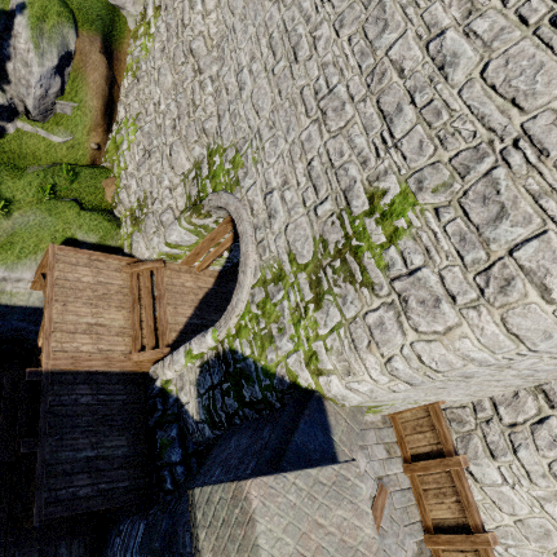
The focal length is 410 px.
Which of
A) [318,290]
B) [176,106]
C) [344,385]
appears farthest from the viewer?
[176,106]

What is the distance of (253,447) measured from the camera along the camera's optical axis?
21.7ft

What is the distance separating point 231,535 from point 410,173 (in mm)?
4882

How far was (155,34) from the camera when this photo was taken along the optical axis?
12.0 meters

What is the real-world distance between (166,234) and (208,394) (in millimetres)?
4395

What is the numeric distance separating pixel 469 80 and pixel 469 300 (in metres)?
2.66

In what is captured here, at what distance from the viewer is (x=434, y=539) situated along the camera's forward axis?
7.87 meters

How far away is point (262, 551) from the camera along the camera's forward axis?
4196 millimetres

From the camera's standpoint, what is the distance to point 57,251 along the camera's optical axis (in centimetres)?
981

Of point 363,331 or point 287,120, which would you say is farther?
point 287,120

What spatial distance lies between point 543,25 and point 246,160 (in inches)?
208

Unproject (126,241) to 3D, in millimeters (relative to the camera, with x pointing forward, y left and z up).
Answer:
(11733, 4519, 1110)

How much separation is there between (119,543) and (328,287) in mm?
7636

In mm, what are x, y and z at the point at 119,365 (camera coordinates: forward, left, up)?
(9585, 3838, -2072)

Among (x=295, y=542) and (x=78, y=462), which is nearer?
(x=295, y=542)

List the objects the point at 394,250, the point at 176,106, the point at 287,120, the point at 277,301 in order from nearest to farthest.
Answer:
1. the point at 394,250
2. the point at 277,301
3. the point at 287,120
4. the point at 176,106

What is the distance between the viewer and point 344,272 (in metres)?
6.25

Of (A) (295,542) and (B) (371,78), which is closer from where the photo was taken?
(A) (295,542)

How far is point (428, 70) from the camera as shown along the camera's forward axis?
5686 millimetres

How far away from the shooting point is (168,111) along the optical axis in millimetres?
11127

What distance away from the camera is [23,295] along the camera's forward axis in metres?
11.1

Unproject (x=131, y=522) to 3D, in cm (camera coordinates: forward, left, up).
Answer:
(906, 334, -548)

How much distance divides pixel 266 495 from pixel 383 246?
344cm
